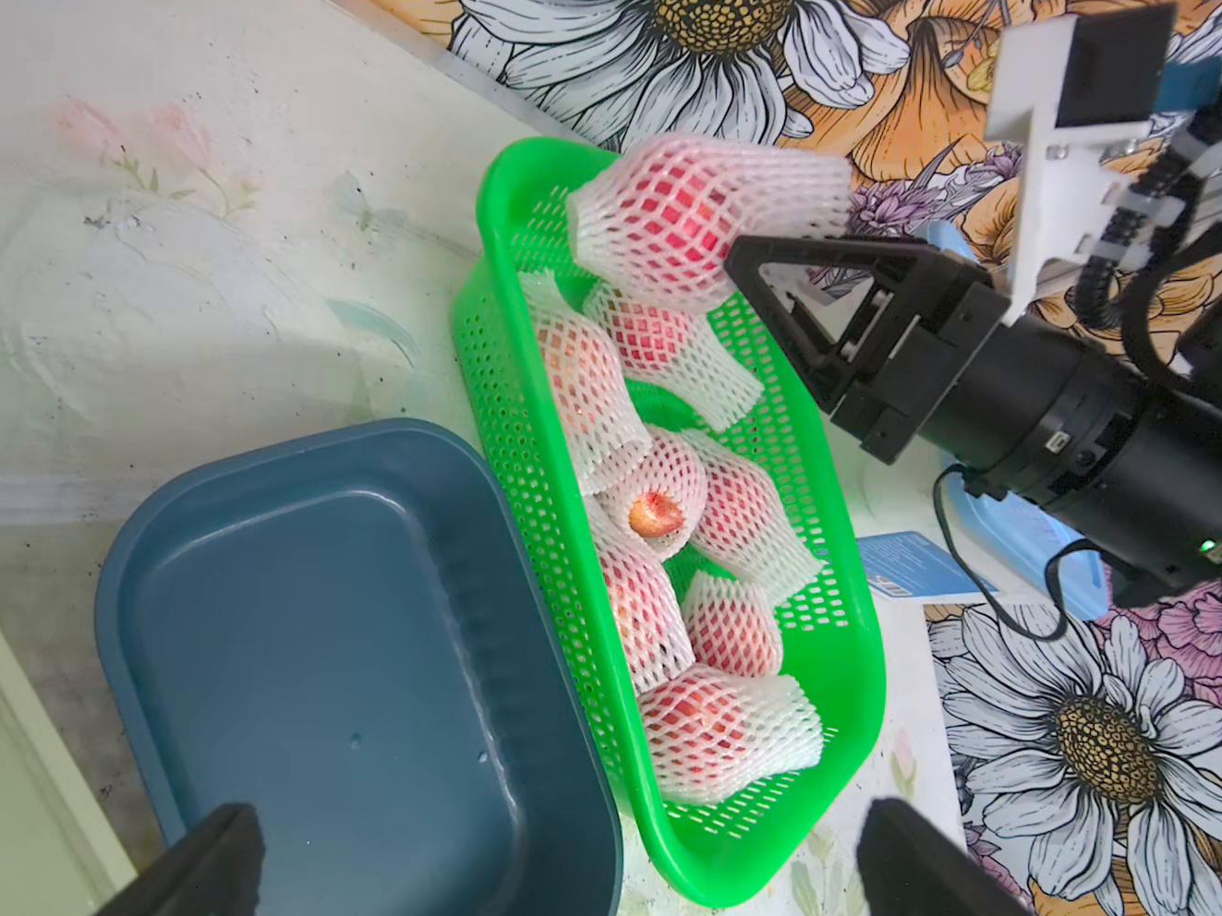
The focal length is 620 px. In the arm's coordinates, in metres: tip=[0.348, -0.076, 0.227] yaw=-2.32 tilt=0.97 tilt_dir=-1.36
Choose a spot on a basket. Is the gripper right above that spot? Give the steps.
Basket: pixel (726, 847)
Going straight down, the gripper lands at: (228, 736)
Offset right in the picture ≈ 0.217 m
Offset up in the picture ≈ -0.057 m
Picture right, in the arm's axes = (cos(yaw), sin(yaw)) = (cos(-2.32), sin(-2.32)) = (-0.681, -0.732)
Picture up, in the arm's axes = (-sin(yaw), cos(yaw)) = (0.732, -0.681)
Move = offset right × picture right + offset up × picture up = 0.217 × (-0.681, -0.732) + (-0.057) × (0.732, -0.681) = (-0.190, -0.120) m
Goal = tip + move = (0.348, -0.076) + (-0.190, -0.120) = (0.158, -0.196) m
Length of the move = √((-0.190)² + (-0.120)²) = 0.225 m
Lined up (within 0.02 m)? 0.225 ≥ 0.02, so no
